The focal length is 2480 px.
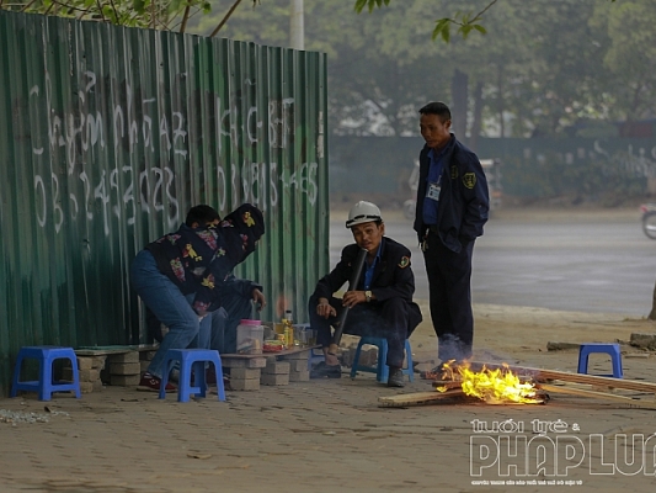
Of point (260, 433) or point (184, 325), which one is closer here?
point (260, 433)

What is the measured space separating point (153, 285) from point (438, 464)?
209 inches

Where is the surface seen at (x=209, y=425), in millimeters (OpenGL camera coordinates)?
(-664, -1006, -13964)

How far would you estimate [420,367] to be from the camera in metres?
18.6

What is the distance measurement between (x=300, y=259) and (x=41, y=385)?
5477 millimetres

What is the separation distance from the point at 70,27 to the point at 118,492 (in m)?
7.12

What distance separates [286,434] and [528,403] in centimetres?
214

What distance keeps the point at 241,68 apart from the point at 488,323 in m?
7.96

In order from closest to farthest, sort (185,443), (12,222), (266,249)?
(185,443) < (12,222) < (266,249)

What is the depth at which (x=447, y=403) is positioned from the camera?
15.1m

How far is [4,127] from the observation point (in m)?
16.0

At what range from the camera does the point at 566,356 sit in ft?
68.4

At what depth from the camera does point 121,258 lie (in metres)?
17.7

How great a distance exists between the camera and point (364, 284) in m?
17.5

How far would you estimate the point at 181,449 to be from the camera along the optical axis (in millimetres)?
12461

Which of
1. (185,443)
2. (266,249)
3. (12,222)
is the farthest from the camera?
(266,249)

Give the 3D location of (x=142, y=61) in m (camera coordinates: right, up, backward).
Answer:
(-1.35, 1.34, -18.03)

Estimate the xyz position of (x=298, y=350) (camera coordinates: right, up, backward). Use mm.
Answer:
(-207, -729, -17416)

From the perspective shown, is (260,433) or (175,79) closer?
(260,433)

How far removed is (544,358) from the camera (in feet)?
68.2

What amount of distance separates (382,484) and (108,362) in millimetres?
6674

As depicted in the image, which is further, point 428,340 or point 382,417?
point 428,340

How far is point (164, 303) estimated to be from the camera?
16.5 metres
